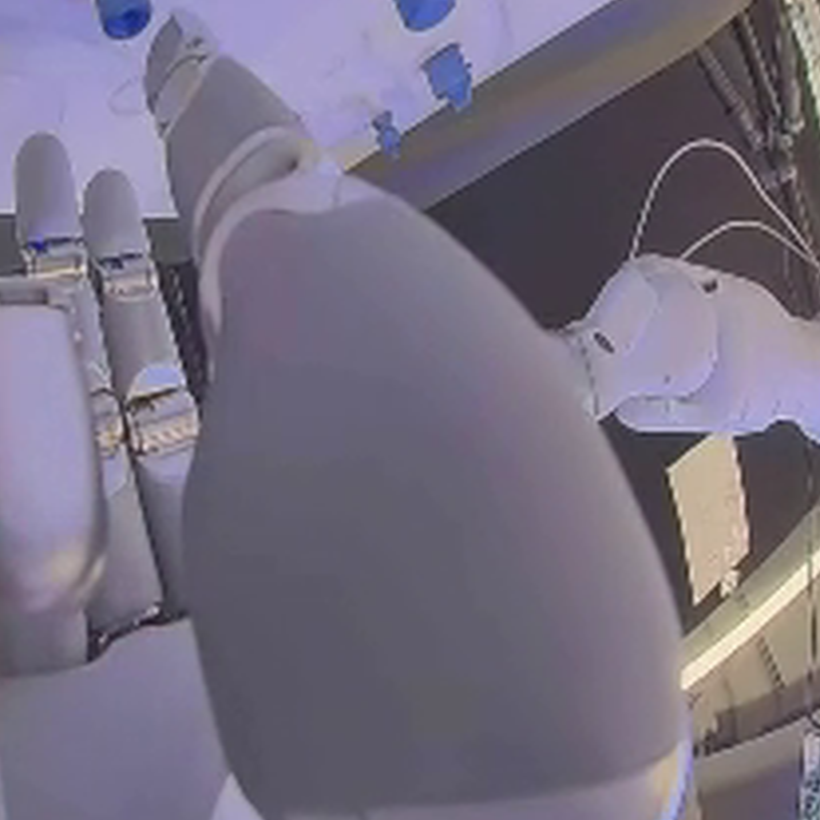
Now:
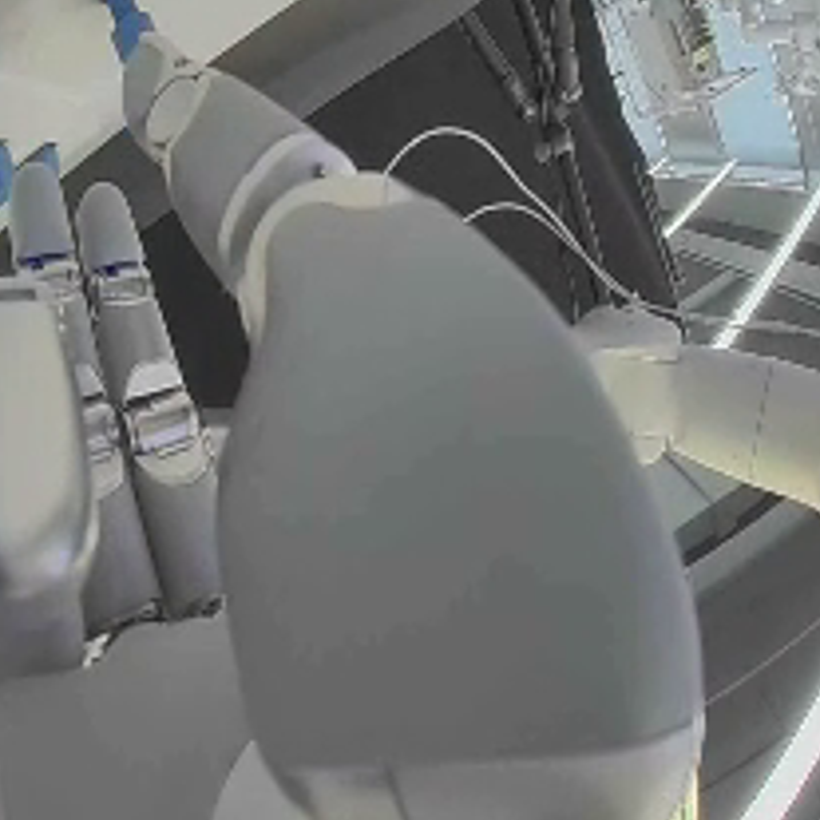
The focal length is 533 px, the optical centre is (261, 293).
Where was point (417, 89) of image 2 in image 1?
[658, 113]
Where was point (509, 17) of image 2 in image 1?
[735, 54]
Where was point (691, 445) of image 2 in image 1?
out of view
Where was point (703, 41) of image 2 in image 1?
out of view
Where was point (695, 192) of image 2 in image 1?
out of view
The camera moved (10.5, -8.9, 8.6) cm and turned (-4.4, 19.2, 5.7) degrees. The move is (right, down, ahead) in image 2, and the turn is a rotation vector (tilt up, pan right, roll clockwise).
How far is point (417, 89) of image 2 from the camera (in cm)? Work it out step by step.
Match in image 1: (658, 113)
Lens distortion: too large to triangulate
Depth ≈ 67.4 cm
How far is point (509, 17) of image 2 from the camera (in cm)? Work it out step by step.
Match in image 1: (735, 54)
Lens distortion: too large to triangulate
Depth ≈ 68.3 cm
